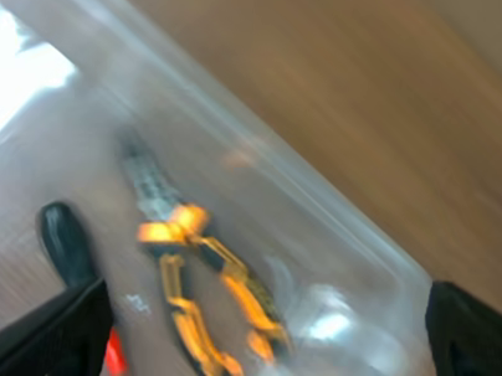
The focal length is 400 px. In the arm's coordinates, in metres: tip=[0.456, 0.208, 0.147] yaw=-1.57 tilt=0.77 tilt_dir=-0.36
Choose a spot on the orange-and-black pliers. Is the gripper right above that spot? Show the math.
Orange-and-black pliers: at (175, 235)
Going straight down, the gripper lands at: (186, 279)
Gap right in the image ≈ -0.008 m
Gap up in the image ≈ 0.025 m
Image right, in the arm's axes = (cos(yaw), sin(yaw)) = (cos(-1.57), sin(-1.57)) = (0.001, -1.000)
Image up, in the arm's axes = (-sin(yaw), cos(yaw)) = (1.000, 0.001)
Move = gap right * image right + gap up * image up = -0.008 * (0.001, -1.000) + 0.025 * (1.000, 0.001) = (0.025, 0.008) m
Goal = tip + move = (0.456, 0.208) + (0.025, 0.008) = (0.481, 0.216) m
Length of the move = sqrt(0.025^2 + 0.008^2) = 0.026 m
Lined up (within 0.02 m)? 0.026 >= 0.02, so no
